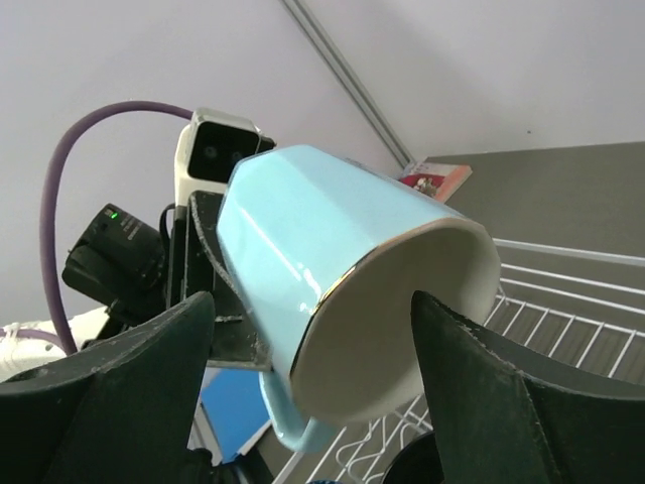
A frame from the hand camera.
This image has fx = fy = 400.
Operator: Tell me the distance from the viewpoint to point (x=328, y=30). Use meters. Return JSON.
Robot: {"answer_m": 0.834}
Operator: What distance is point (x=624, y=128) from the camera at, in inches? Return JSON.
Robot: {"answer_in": 22.6}
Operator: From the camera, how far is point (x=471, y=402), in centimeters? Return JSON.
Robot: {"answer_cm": 9.1}
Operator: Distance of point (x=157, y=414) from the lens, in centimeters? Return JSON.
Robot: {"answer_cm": 9.5}
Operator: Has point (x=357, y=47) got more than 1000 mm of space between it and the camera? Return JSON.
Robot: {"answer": false}
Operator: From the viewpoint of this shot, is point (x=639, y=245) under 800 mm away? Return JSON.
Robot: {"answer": true}
